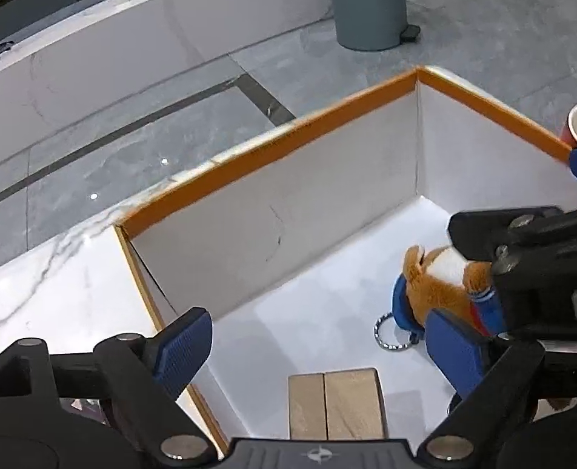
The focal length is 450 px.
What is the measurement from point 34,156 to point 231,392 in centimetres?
132.2

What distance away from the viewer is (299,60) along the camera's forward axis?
132.1 cm

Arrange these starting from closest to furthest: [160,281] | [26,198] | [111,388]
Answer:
[111,388] < [160,281] < [26,198]

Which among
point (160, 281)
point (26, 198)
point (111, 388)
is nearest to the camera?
point (111, 388)

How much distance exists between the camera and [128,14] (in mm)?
1205

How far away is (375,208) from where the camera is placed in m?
0.300

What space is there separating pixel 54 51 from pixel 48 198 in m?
0.457

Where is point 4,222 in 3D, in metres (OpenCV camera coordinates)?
(-0.776, -0.024, 1.076)

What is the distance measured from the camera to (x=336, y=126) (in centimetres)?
25.6

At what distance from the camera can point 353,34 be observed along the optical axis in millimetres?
1269

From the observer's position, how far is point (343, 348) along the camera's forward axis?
0.240 m

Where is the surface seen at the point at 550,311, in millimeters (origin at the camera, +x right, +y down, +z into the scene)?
(55, 17, 85)

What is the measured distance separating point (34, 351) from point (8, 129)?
146.7 centimetres

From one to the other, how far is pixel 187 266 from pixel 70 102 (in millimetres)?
1297

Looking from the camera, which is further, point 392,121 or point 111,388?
point 392,121

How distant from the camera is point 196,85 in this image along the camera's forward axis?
1333mm

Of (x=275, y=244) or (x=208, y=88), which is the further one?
(x=208, y=88)

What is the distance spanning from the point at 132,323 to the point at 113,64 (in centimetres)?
121.6

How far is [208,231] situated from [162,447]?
186 millimetres

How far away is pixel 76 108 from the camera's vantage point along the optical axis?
1312 millimetres

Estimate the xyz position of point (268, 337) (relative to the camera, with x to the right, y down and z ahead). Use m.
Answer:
(-0.012, 0.059, 0.258)

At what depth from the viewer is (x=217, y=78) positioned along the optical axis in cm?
133.5
